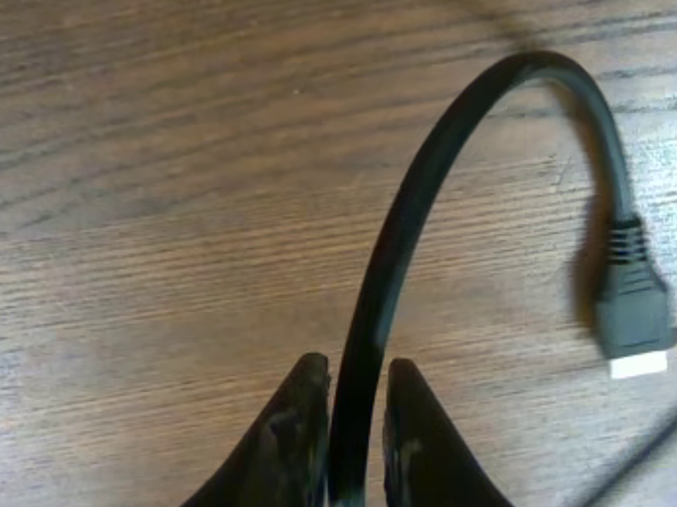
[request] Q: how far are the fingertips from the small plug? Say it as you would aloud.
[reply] twelve centimetres
